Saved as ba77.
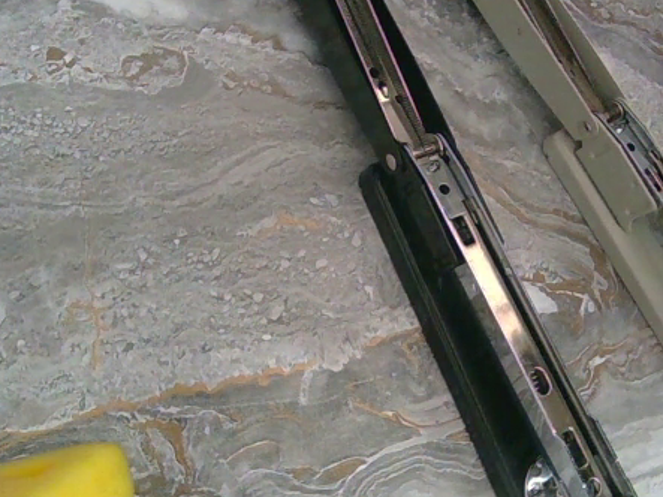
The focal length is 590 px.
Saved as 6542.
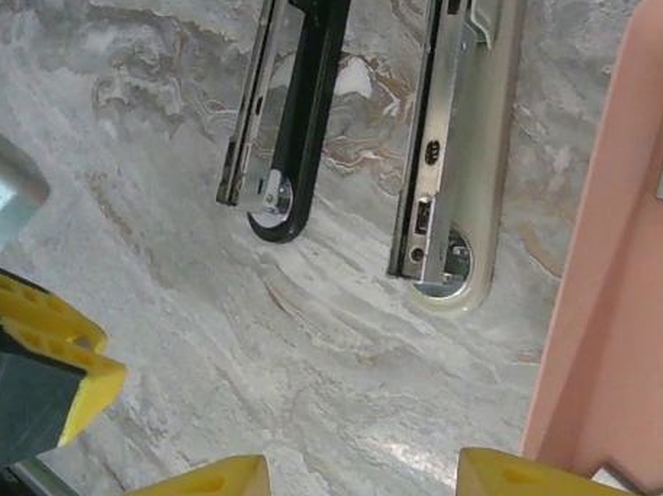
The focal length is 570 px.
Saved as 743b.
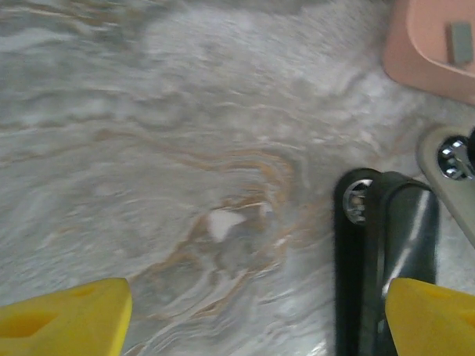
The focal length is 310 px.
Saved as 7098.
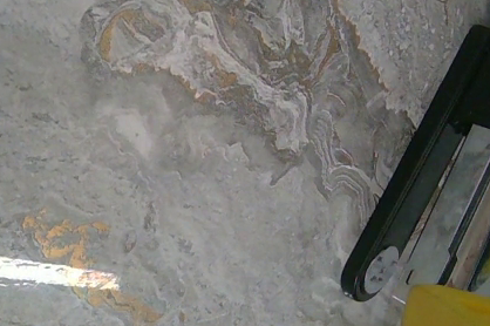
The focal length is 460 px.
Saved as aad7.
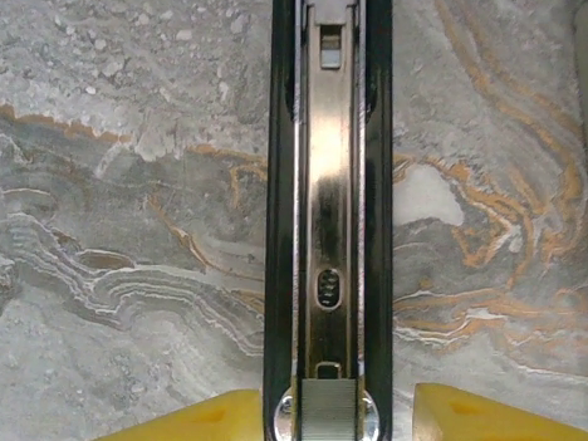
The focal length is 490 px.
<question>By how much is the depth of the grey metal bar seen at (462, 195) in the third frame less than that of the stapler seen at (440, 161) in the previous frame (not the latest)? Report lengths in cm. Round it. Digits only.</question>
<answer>4</answer>
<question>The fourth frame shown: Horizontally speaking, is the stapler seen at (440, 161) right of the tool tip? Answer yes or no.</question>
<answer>yes</answer>
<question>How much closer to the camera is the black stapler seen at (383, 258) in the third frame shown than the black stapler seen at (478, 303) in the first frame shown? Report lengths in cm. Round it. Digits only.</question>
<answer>6</answer>
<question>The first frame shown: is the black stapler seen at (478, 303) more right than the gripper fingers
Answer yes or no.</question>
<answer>yes</answer>
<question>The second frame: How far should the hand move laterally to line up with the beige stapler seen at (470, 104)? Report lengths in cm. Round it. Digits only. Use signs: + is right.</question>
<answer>4</answer>
